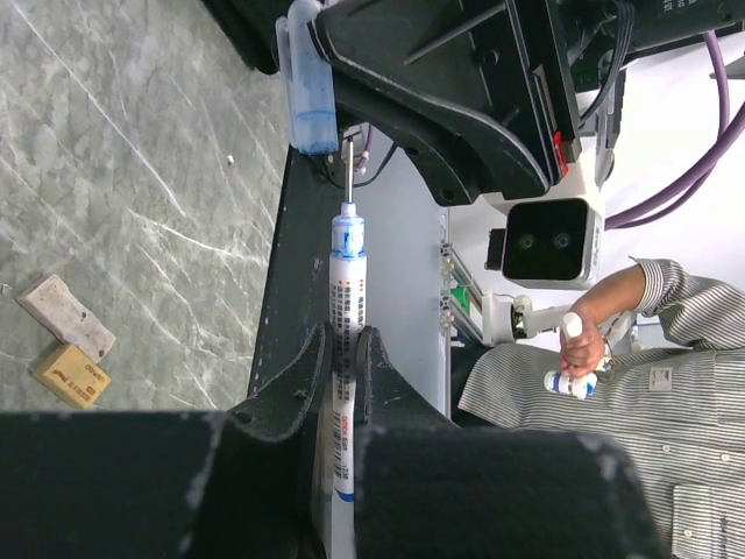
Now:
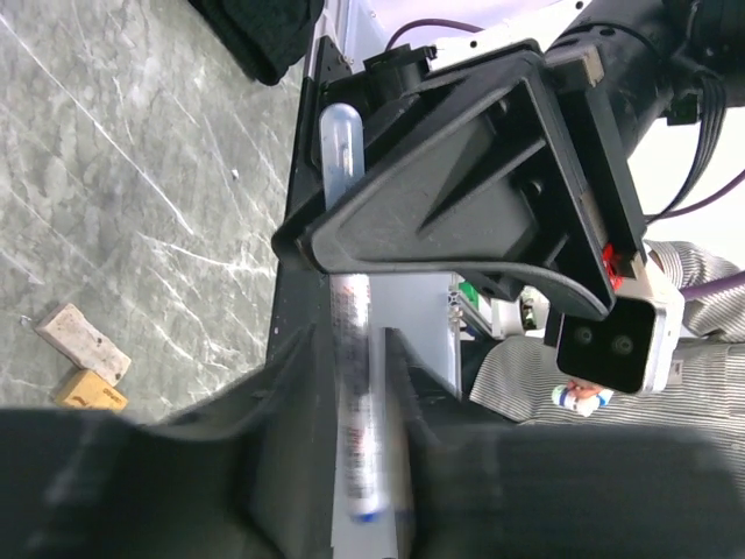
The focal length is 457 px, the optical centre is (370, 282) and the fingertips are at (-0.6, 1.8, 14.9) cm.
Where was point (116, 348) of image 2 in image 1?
[101, 324]
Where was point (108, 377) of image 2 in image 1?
[91, 354]
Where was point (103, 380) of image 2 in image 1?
[85, 356]
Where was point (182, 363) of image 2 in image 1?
[168, 347]
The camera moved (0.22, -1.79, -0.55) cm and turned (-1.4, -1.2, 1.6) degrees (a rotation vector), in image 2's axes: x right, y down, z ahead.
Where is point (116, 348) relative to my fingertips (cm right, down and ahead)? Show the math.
In image 1: (101, 324)
Lens distortion: small
Corrected for the turn = (101, 324) rotated by (1.4, 1.2, -1.6) degrees = (115, 320)
Parallax in y = 320 − 348 = -28 px
Pixels from centre = 320 − 282 = 38 px
Depth = (focal length × move down − pixels from centre × move ahead) / parallax = (457 × (-1.79) − 38 × (-0.55)) / (-28) = (-818.03 − (-20.9)) / (-28) = -797.13 / (-28) = 28.5 cm
Right of the camera ≈ -16.0 cm
Down from the camera ≈ 4.2 cm
Offset = (right, down, depth) − fingertips = (-16.0, 4.2, 28.5) − (-0.6, 1.8, 14.9) = (-15.4, 2.4, 13.6) cm
Is that point where the fingertips would close? no
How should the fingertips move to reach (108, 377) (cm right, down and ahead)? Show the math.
In image 1: (91, 354)
Lens distortion: small
Corrected for the turn = (91, 354) rotated by (1.4, 1.2, -1.6) degrees = (107, 349)
Parallax in y = 349 − 377 = -28 px
Pixels from centre = 349 − 282 = 67 px
Depth = (focal length × move down − pixels from centre × move ahead) / parallax = (457 × (-1.79) − 67 × (-0.55)) / (-28) = (-818.03 − (-36.85)) / (-28) = -781.18 / (-28) = 27.9 cm
Right of the camera ≈ -16.2 cm
Down from the camera ≈ 5.9 cm
Offset = (right, down, depth) − fingertips = (-16.2, 5.9, 27.9) − (-0.6, 1.8, 14.9) = (-15.6, 4.1, 13.0) cm
Is that point where the fingertips would close? no
